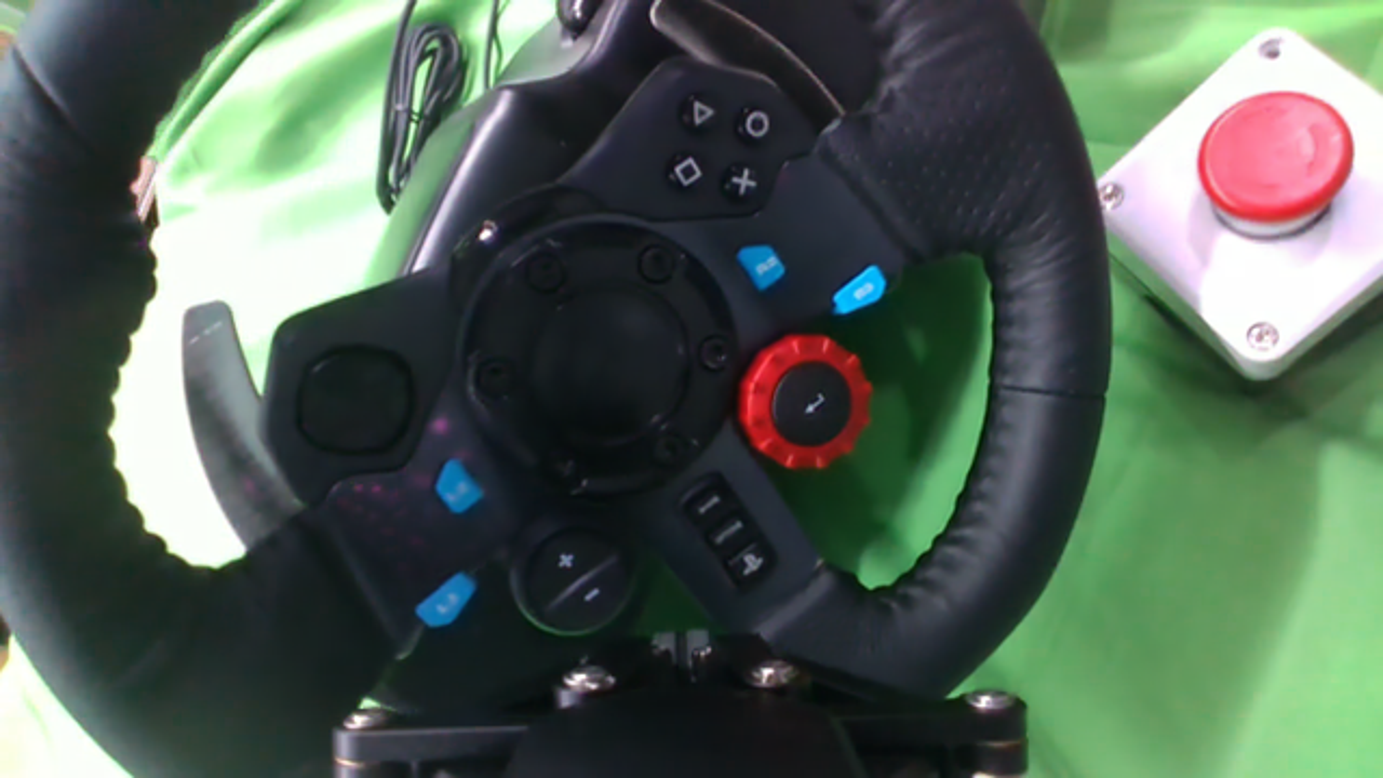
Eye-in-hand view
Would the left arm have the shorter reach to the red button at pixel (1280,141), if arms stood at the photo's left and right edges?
no
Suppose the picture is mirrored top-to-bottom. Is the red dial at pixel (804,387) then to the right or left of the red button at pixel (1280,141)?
left
